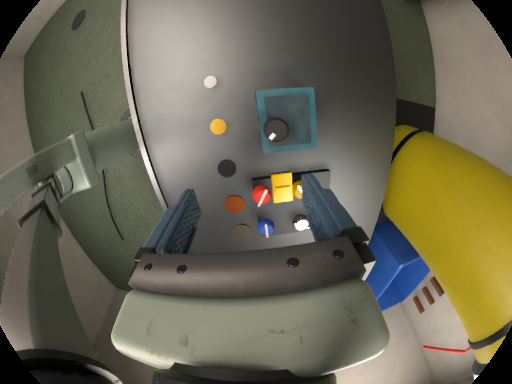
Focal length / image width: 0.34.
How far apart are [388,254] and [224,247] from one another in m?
1.459

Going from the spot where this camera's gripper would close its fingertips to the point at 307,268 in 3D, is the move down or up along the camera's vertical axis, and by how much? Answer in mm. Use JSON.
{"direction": "down", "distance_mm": 24}

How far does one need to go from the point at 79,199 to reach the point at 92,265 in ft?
6.096

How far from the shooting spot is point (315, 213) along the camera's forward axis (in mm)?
112

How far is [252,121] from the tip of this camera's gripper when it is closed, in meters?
0.437

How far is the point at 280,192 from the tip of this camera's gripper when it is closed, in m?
0.337

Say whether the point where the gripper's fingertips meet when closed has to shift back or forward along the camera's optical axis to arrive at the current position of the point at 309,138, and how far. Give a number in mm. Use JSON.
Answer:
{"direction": "forward", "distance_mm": 308}

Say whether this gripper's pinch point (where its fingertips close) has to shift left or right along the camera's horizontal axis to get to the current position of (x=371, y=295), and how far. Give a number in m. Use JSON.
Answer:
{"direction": "right", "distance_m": 0.043}

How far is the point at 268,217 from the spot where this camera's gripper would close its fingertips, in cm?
54.1

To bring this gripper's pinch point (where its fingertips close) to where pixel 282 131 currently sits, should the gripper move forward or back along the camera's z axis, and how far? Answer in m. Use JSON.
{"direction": "forward", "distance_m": 0.271}

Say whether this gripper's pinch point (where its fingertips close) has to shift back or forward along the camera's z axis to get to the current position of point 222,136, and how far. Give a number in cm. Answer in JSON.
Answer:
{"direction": "forward", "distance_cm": 39.4}

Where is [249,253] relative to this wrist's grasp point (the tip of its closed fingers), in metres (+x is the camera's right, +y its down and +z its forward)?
(0.004, 0.021, -0.088)

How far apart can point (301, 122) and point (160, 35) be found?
563 mm

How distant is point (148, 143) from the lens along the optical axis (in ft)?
1.770

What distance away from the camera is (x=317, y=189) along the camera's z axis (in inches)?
4.62

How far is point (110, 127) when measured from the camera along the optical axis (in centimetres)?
81.2

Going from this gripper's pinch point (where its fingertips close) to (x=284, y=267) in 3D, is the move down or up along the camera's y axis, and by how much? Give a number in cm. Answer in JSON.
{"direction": "down", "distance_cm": 2.4}

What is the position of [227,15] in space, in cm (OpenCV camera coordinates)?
(-9.0, -55.5, 34.0)

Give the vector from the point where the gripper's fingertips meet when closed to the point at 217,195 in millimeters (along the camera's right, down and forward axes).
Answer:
(-141, 11, 502)

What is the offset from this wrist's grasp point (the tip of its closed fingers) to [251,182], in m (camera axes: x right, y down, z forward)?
(-0.010, -0.037, 0.480)
